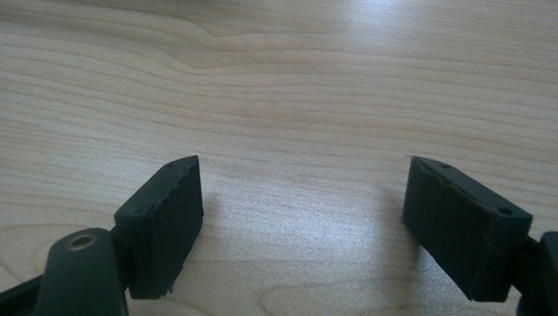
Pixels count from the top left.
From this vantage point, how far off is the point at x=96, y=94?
0.133 m.
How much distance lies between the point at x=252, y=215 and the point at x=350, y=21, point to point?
0.120 m.
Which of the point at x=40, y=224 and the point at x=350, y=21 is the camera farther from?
The point at x=350, y=21.
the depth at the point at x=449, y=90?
0.133 m.
